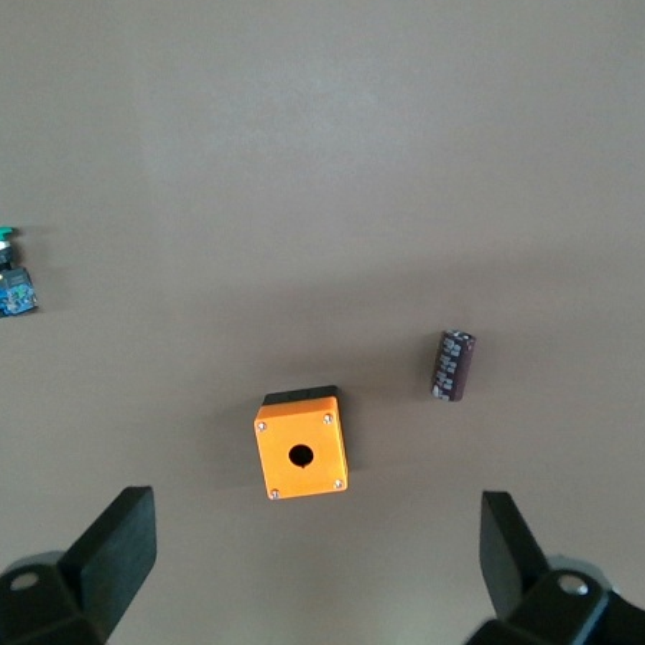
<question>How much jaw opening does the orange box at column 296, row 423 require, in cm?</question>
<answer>7.5 centimeters</answer>
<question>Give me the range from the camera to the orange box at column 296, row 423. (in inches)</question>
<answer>19.0 inches</answer>
